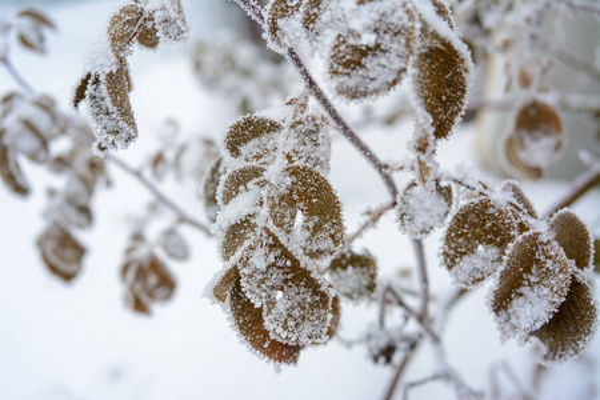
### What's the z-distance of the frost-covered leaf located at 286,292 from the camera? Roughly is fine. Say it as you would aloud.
Fourteen centimetres

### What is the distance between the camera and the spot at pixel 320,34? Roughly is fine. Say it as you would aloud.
Thirteen centimetres

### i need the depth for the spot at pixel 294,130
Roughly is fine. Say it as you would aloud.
Sixteen centimetres

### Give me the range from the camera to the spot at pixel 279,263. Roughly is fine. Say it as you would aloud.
Fourteen centimetres

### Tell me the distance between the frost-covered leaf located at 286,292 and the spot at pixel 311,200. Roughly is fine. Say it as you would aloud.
Two centimetres

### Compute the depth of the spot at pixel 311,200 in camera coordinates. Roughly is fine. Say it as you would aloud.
Fourteen centimetres

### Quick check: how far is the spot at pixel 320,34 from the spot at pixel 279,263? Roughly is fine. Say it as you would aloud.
Five centimetres

